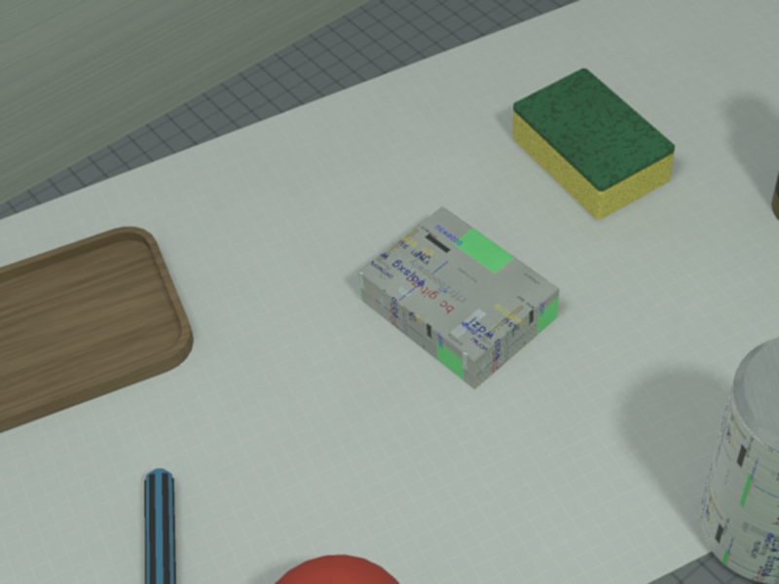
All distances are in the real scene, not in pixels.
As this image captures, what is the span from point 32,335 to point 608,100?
375 mm

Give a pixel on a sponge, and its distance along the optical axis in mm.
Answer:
(592, 143), 774 mm

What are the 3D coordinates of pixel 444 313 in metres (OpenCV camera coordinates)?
(0.030, 0.012, 0.706)

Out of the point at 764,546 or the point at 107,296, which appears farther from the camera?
the point at 107,296

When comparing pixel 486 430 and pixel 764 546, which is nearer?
pixel 764 546

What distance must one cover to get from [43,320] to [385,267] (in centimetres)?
20.4

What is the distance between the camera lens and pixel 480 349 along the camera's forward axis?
68.9 cm

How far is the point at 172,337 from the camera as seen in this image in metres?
0.740

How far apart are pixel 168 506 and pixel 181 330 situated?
12.0 centimetres

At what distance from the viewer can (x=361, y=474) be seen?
0.679 metres

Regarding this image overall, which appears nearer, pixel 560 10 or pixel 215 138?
pixel 215 138

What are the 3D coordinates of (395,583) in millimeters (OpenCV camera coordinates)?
(3, 132, 582)

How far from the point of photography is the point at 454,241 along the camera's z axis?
0.738 m

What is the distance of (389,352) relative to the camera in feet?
2.384

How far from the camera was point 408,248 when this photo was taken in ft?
2.418

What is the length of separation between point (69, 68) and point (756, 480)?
2.243ft

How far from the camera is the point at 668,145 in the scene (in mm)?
769

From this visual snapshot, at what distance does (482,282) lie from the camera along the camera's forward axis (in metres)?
0.718
